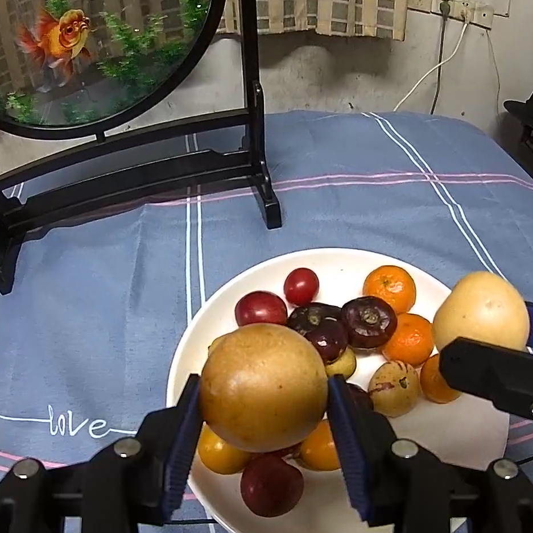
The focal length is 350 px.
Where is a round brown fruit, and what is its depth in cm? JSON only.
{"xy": [263, 379], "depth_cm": 10.5}
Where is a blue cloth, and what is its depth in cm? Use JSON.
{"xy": [57, 367], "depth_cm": 27.2}
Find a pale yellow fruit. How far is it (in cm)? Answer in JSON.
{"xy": [484, 308], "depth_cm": 9.7}
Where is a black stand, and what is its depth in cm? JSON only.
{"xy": [9, 220], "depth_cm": 35.4}
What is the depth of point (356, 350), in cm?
27.4
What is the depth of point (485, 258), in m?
0.323
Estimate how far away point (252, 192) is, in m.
0.423
